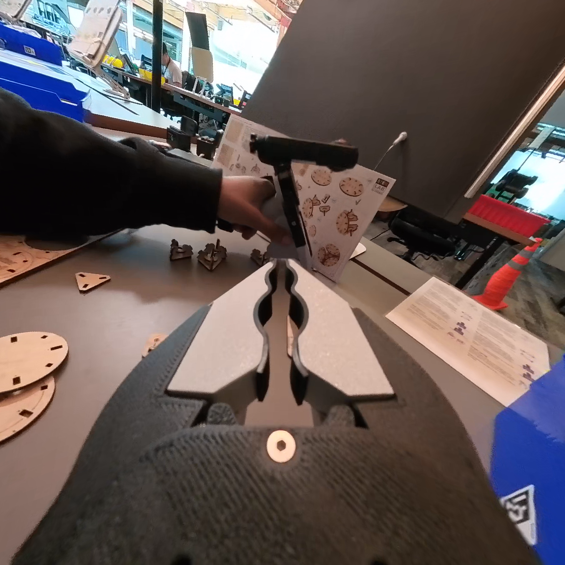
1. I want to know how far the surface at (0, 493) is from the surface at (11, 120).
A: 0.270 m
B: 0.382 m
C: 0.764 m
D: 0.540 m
A: 0.270 m
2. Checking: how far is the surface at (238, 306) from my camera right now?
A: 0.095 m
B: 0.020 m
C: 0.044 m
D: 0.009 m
A: 0.095 m
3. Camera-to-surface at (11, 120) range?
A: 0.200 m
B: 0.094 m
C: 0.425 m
A: 0.200 m
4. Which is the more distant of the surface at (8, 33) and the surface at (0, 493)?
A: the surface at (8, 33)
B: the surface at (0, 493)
A: the surface at (8, 33)
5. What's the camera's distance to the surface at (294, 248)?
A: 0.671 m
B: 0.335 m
B: 0.335 m
